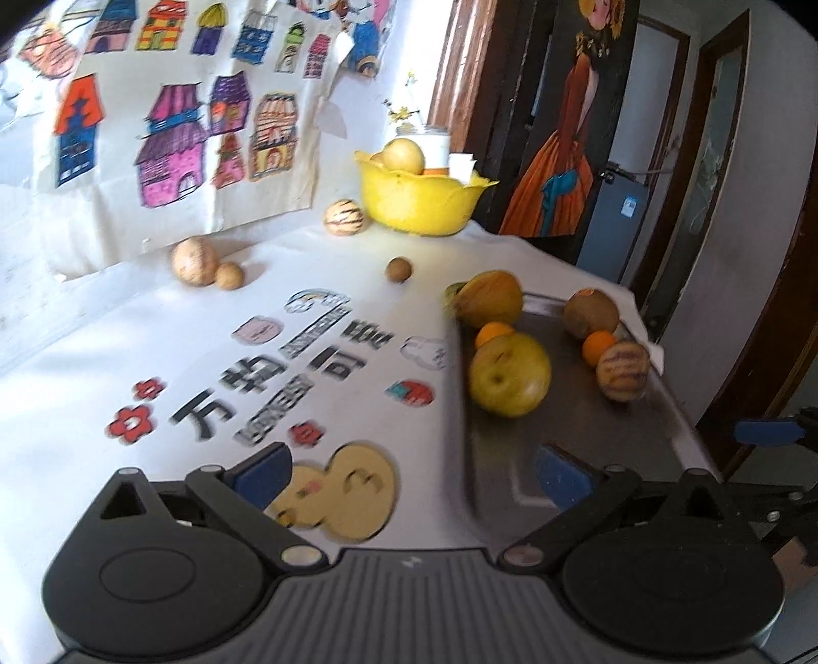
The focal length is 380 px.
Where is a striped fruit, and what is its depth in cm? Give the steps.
Position in the image: (344, 217)
Opposite edges: (323, 217), (364, 217)
Span in pixels = 364 - 323 = 41 px
Actual span ≈ 5.2 cm
Depth = focal length · actual span / span in pixels = 380 · 5.2 / 41 = 48.2 cm
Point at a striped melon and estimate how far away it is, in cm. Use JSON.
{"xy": [621, 368], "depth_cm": 25.5}
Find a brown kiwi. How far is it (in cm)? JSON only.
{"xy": [590, 312], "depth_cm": 32.2}
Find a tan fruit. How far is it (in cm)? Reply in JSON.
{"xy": [196, 261], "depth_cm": 28.4}
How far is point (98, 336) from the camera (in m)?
0.212
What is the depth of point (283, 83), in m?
0.319
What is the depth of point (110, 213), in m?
0.207
